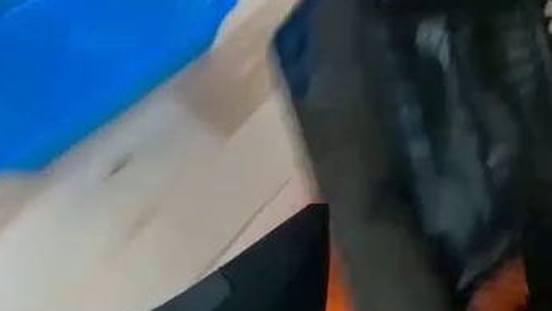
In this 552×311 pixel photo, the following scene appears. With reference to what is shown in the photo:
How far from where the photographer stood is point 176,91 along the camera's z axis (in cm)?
32.0

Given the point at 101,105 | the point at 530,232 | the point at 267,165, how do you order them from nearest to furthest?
1. the point at 530,232
2. the point at 101,105
3. the point at 267,165

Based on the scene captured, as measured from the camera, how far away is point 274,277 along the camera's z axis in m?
0.07

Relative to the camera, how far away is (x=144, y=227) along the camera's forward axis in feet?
0.98

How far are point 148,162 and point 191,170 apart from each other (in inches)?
0.90

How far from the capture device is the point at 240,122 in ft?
1.04

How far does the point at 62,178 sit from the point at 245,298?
25.8cm

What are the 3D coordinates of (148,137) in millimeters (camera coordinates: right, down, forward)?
(-69, -10, 312)

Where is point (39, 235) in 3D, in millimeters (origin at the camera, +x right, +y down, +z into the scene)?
(-117, 40, 294)

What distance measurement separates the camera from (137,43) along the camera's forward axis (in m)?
0.33

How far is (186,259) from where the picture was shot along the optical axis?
29.5cm

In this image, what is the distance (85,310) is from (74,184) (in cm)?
6.5

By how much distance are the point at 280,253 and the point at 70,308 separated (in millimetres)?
236

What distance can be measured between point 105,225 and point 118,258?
19 mm

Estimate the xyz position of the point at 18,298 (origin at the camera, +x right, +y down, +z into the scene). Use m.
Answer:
(-0.122, 0.069, 0.286)

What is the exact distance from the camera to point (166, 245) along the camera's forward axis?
296 millimetres

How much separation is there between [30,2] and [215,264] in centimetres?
18.3

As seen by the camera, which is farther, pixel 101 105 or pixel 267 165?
pixel 267 165

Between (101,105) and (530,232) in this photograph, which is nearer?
(530,232)

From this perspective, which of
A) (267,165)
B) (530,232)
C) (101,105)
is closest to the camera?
(530,232)

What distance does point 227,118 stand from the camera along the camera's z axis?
1.045 feet

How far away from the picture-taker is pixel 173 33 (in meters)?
0.33
